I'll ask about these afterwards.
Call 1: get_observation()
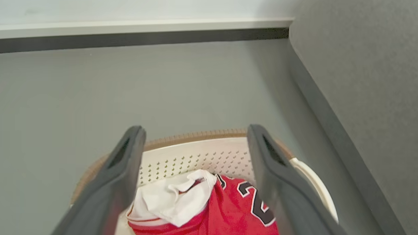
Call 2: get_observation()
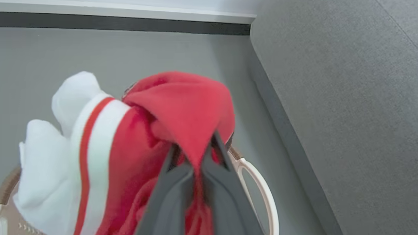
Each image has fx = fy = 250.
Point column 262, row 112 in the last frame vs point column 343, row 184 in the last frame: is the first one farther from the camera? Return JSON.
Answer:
{"result": true}
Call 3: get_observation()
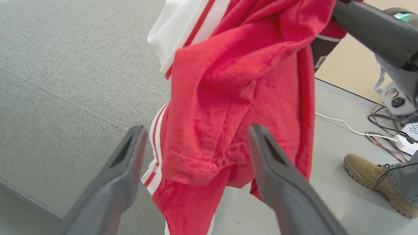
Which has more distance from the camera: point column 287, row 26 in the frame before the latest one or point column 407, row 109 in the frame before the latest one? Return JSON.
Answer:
{"result": "point column 287, row 26 in the frame before the latest one"}
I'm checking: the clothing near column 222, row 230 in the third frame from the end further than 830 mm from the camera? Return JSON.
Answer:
{"result": false}
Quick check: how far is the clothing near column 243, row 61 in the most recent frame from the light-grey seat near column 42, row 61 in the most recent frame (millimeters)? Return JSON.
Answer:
{"result_mm": 315}
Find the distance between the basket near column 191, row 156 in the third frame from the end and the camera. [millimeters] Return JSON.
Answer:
{"result_mm": 360}
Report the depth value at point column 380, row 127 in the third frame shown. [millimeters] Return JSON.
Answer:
{"result_mm": 1234}
